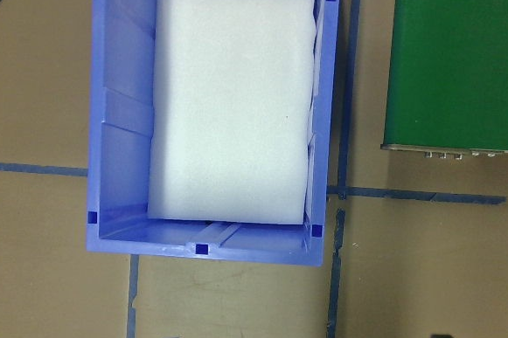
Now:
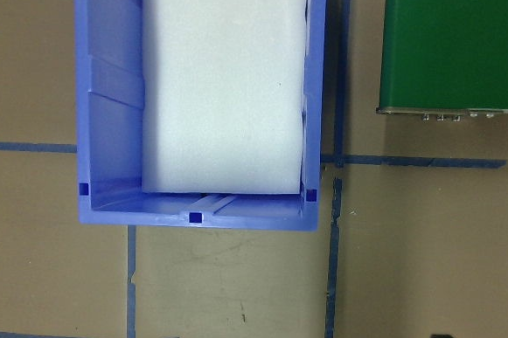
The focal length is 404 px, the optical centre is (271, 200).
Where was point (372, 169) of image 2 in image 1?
[375, 201]
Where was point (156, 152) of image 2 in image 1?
[163, 179]
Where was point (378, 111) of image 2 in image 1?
[382, 147]
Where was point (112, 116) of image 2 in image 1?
[122, 145]
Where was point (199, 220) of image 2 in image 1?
[206, 252]
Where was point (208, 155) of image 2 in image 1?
[214, 183]
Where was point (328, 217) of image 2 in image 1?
[330, 248]
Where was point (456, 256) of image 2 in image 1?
[456, 290]
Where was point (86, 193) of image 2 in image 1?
[94, 221]
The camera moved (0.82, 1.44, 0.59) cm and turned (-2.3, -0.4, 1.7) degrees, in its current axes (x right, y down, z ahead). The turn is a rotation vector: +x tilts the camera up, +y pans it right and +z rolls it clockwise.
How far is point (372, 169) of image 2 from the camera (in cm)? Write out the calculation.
In image 1: (375, 201)
Lens distortion: small
With the camera's turn undone = (375, 201) rotated by (2.3, 0.4, -1.7) degrees = (378, 182)
Disparity in y = 182 - 169 = 13 px
Pixels from centre = 182 - 200 = -18 px
Depth = (focal length * move down - pixels from centre * move ahead) / disparity = (404 * 1.44 - (-18) * 0.59) / 13 = (581.76 - (-10.62)) / 13 = 592.38 / 13 = 45.6 cm
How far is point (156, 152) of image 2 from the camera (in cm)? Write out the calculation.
In image 1: (163, 179)
Lens distortion: small
With the camera's turn undone = (163, 179) rotated by (2.3, 0.4, -1.7) degrees = (165, 166)
Disparity in y = 166 - 152 = 14 px
Pixels from centre = 166 - 200 = -34 px
Depth = (focal length * move down - pixels from centre * move ahead) / disparity = (404 * 1.44 - (-34) * 0.59) / 14 = (581.76 - (-20.06)) / 14 = 601.82 / 14 = 43.0 cm
